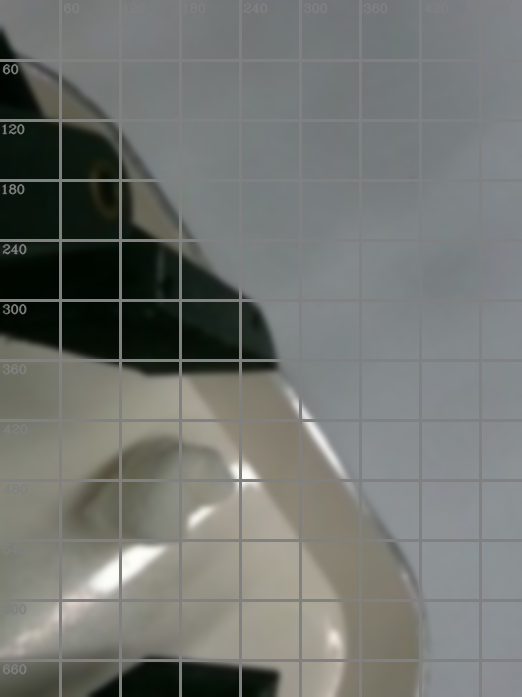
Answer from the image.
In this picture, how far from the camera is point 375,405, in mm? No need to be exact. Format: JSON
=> {"value_mm": 157}
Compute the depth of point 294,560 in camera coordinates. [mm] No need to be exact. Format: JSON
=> {"value_mm": 133}
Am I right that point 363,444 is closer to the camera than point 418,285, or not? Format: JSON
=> {"value": true}
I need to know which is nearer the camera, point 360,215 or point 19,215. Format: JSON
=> {"value": "point 19,215"}
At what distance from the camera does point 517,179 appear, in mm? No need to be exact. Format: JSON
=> {"value_mm": 208}
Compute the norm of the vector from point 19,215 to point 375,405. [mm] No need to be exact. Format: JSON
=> {"value_mm": 114}
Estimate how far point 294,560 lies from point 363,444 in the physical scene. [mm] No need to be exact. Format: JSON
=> {"value_mm": 34}
